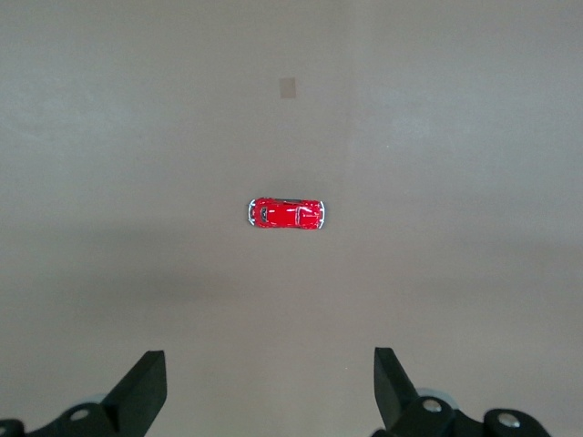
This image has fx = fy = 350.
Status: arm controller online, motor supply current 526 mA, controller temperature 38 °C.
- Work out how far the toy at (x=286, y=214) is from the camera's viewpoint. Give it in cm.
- roughly 53.7 cm
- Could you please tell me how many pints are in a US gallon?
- There are eight US pints in a US gallon.
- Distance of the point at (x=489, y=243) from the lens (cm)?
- roughly 58.9 cm
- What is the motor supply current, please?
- 526 mA.
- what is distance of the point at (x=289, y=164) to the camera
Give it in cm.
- roughly 55.4 cm
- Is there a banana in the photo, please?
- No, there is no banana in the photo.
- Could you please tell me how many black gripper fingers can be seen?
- Two black gripper fingers can be seen.
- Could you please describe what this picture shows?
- A small red toy car sits on a plain greyish-beige surface, with two black gripper fingers visible at the bottom corners.
